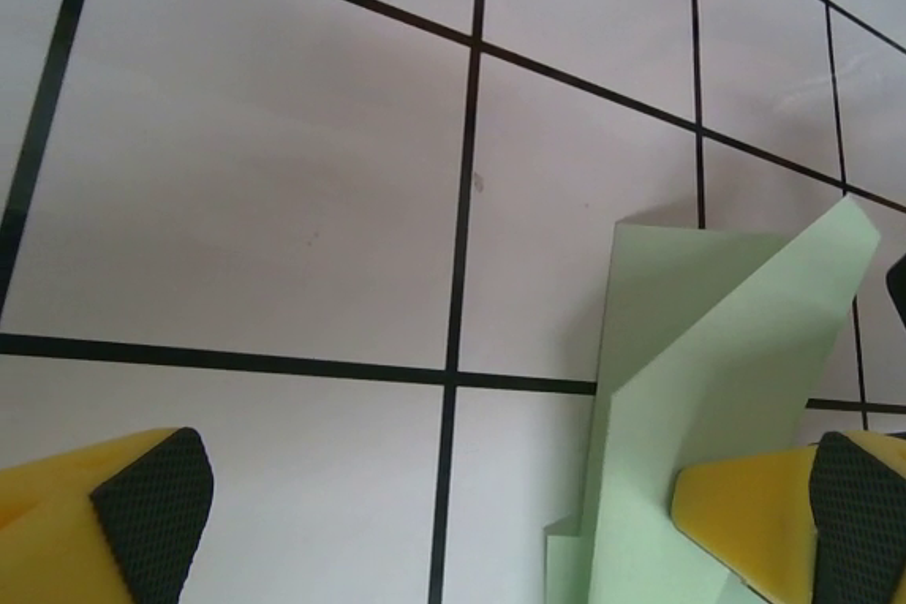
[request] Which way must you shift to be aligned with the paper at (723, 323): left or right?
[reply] right
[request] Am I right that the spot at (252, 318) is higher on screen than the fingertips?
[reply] yes
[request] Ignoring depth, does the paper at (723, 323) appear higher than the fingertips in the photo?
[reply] yes
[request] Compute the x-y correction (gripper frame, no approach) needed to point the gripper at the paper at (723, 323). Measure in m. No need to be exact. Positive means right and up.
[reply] 0.06, -0.04
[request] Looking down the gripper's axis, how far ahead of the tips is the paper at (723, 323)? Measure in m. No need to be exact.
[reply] 0.09
